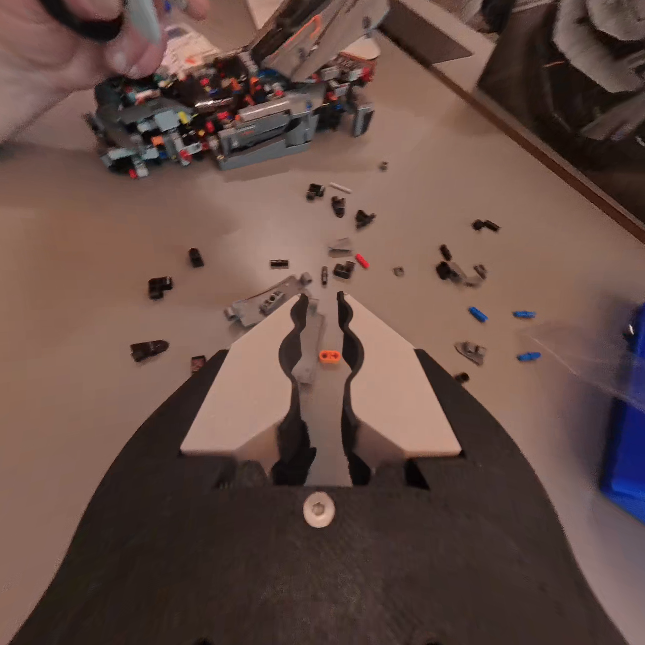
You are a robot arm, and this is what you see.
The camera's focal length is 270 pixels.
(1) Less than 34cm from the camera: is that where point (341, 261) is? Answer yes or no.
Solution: yes
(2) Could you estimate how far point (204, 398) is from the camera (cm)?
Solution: 8cm
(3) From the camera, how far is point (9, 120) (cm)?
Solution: 23cm
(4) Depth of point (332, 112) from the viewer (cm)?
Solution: 30cm
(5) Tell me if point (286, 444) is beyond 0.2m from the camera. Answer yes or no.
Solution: no
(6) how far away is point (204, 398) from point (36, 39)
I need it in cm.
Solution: 28cm
